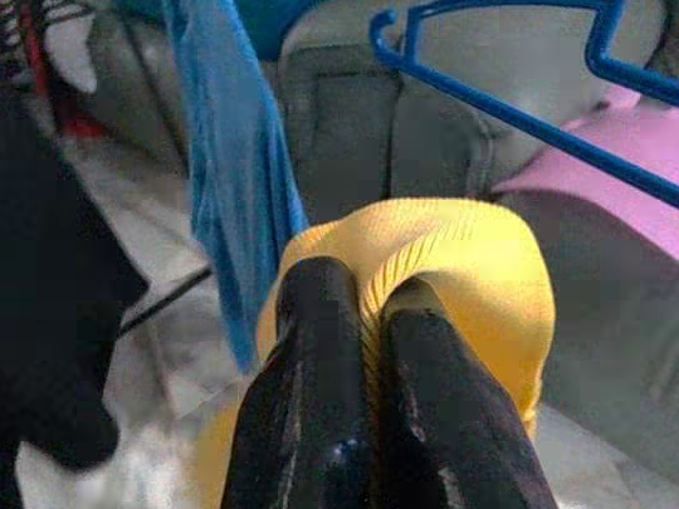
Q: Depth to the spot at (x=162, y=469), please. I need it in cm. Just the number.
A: 79.5
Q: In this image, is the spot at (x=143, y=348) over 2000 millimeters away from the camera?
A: no
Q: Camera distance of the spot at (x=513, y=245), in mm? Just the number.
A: 94
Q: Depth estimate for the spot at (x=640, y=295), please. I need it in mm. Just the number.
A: 575
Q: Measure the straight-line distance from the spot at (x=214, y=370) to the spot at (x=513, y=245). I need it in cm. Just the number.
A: 88.6
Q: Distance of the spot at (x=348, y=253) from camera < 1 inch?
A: no
